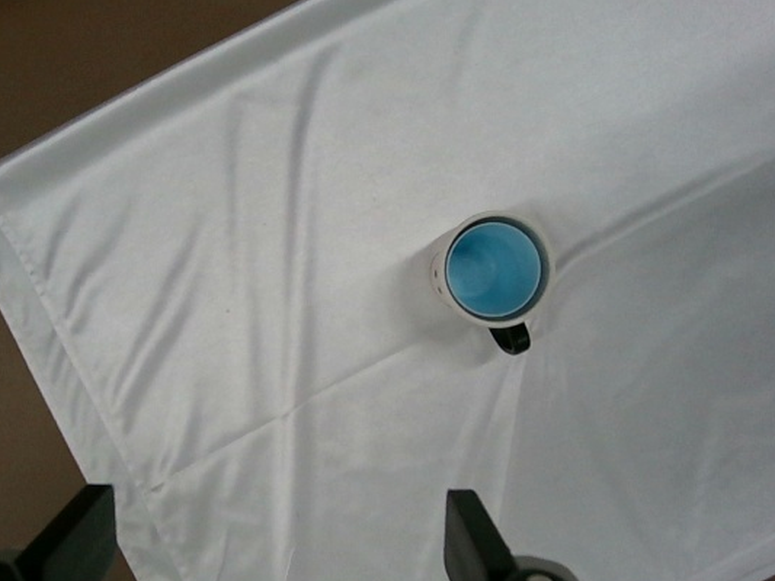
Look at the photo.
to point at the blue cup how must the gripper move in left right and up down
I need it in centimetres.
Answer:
Centering the claw on the blue cup means moving it 17.2 cm right and 6.3 cm up.
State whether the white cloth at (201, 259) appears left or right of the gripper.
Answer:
Horizontally, the white cloth is offset from the gripper to the left.
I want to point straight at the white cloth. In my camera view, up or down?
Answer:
To face the white cloth head-on, the arm should shift in its camera frame up.
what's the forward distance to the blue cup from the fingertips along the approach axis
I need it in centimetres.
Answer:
The along-axis distance from the fingertips to the blue cup works out to 36.6 cm.
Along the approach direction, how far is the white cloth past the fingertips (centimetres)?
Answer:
The forward offset of the white cloth from the gripper's fingertips along the approach axis is 38.6 cm.
